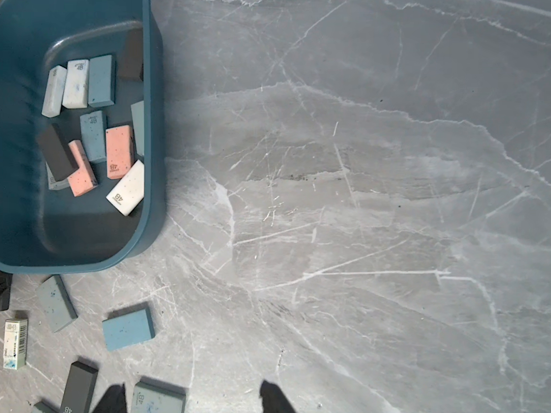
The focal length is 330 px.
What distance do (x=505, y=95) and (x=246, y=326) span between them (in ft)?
0.82

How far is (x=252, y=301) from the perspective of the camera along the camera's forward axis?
0.27 m

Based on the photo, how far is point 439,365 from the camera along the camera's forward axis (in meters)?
0.26

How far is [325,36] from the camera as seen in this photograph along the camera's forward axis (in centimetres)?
30.3

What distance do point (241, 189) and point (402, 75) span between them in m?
0.15

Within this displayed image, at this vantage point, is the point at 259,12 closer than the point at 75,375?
No

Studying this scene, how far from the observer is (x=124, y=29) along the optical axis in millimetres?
305

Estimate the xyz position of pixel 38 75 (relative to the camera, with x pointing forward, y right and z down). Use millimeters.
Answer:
(297, -247, -130)

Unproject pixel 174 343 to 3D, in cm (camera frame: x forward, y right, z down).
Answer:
(26.6, -8.8, 11.1)

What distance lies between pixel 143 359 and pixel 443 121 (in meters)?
0.30

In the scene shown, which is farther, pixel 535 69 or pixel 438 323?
pixel 535 69

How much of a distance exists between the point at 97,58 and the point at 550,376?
42.5 centimetres

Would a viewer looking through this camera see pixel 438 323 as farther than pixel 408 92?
No

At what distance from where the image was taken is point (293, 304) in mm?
270

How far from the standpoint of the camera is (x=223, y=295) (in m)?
0.27

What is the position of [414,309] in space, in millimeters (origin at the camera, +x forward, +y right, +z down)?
(269, 97, 71)

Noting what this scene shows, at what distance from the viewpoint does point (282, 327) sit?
0.877ft

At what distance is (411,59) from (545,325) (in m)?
0.20

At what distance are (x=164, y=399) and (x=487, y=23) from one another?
14.71 inches

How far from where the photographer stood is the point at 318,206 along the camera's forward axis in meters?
0.28

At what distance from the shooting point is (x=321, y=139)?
289mm
